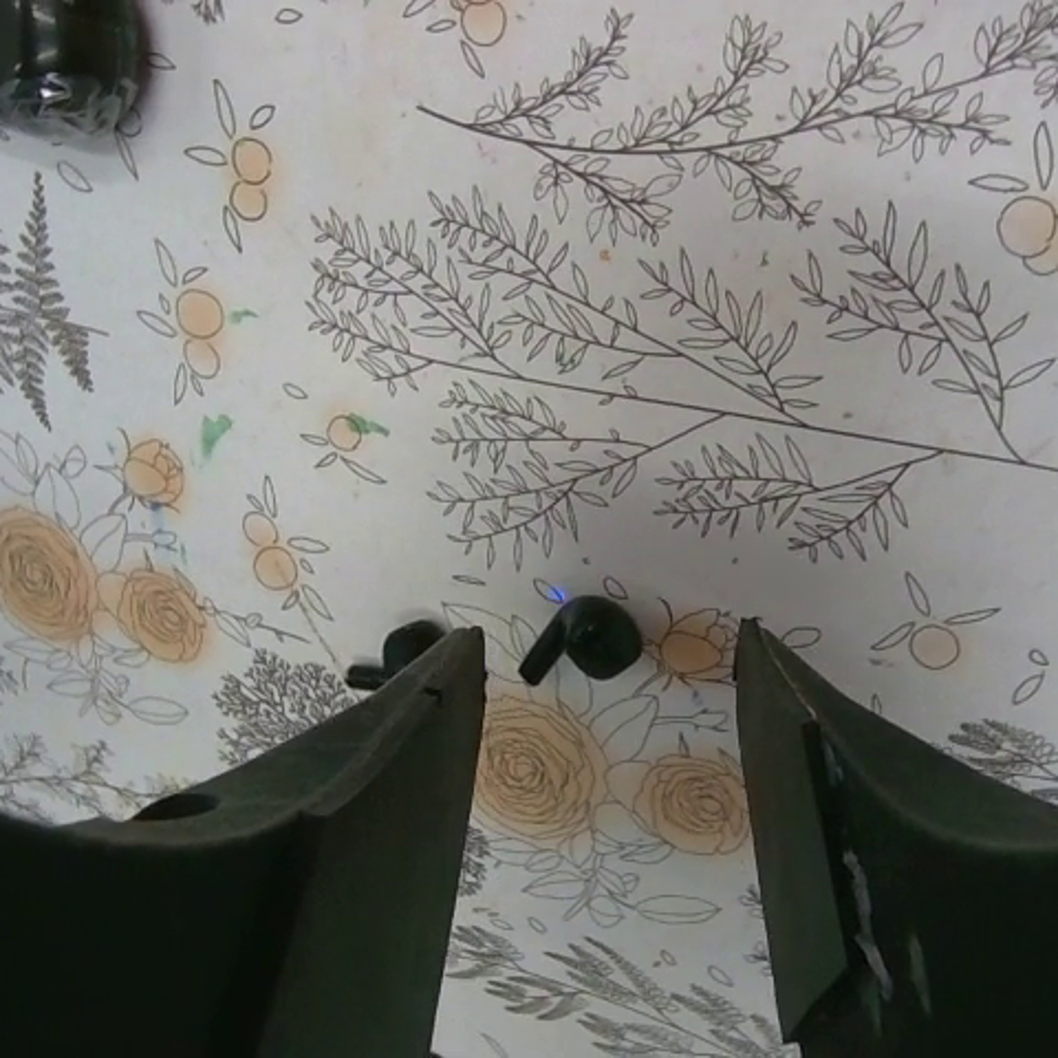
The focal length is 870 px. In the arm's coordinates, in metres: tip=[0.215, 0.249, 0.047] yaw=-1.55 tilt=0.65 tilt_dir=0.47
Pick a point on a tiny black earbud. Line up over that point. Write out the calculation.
Tiny black earbud: pixel (600, 638)
Going straight down, the gripper lands at: (663, 584)
Offset right in the image ~ -0.012 m
Offset up in the image ~ -0.011 m
Image right, in the arm's axes = (cos(yaw), sin(yaw)) = (cos(-1.55), sin(-1.55)) = (0.021, -1.000)
Image up, in the arm's axes = (-sin(yaw), cos(yaw)) = (1.000, 0.021)
Move = offset right * image right + offset up * image up = -0.012 * (0.021, -1.000) + (-0.011) * (1.000, 0.021) = (-0.011, 0.012) m
Goal = tip + move = (0.215, 0.249) + (-0.011, 0.012) = (0.204, 0.261) m
Length of the move = sqrt((-0.011)**2 + 0.012**2) = 0.016 m
Lined up already (within 0.02 m)? 0.016 < 0.02, so yes
